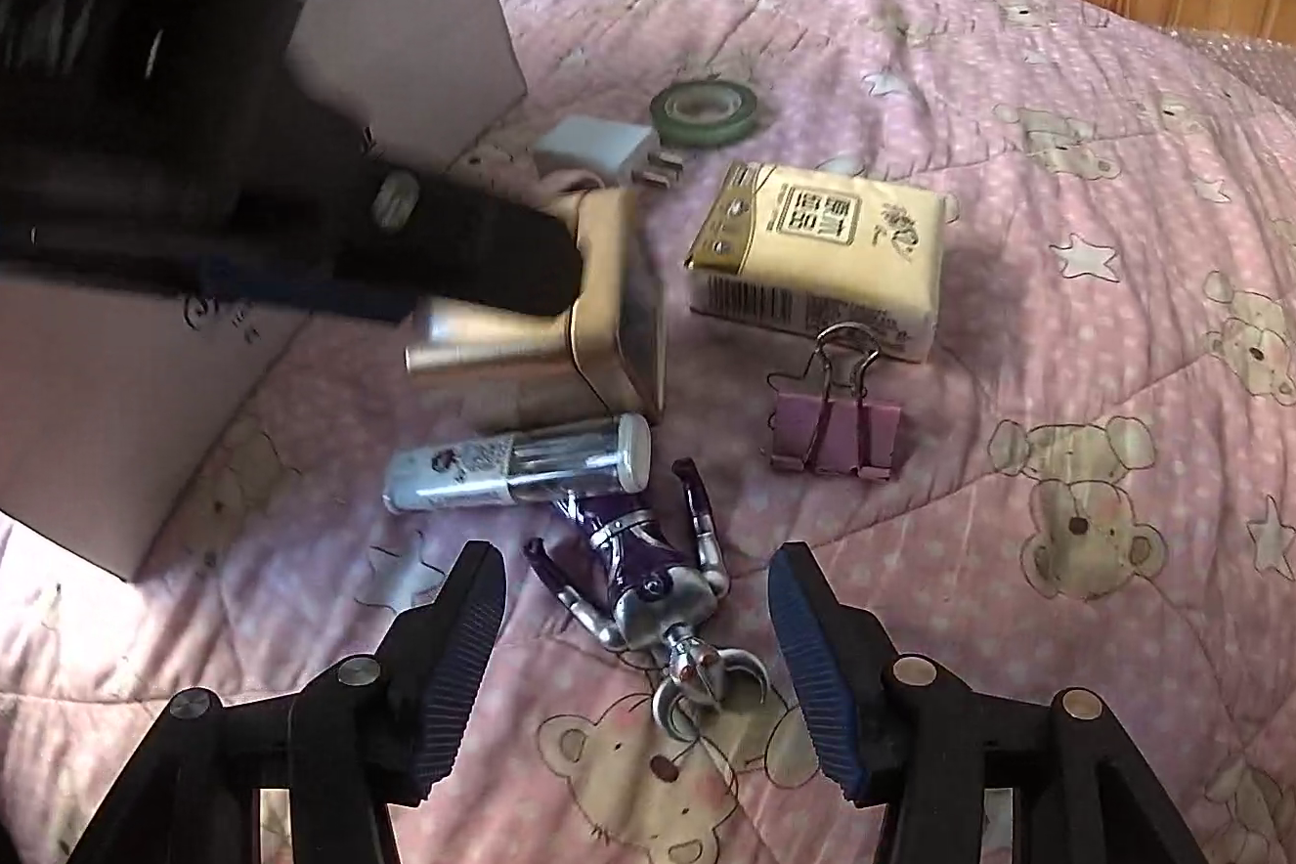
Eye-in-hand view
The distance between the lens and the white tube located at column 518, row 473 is 147 mm.
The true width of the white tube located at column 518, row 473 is 18 mm.
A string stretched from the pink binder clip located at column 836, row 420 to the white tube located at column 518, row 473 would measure 82 mm.
